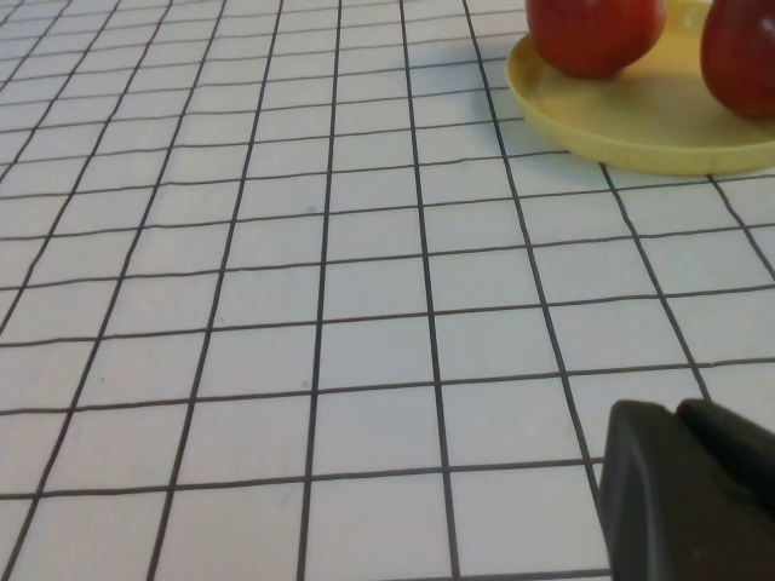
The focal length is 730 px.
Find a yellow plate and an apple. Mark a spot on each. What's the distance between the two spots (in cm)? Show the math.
Yellow plate: pixel (652, 120), depth ≈ 40.2 cm
Apple: pixel (587, 39), depth ≈ 40.1 cm
Offset across the image ≈ 5.6 cm
Depth offset = 40.2 - 40.1 = 0.1 cm
Total distance = sqrt(offset across the image^2 + depth offset^2) = sqrt(5.6^2 + 0.1^2) = 5.6 cm
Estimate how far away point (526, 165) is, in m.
0.388
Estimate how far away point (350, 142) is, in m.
0.427
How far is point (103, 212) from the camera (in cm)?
40.0
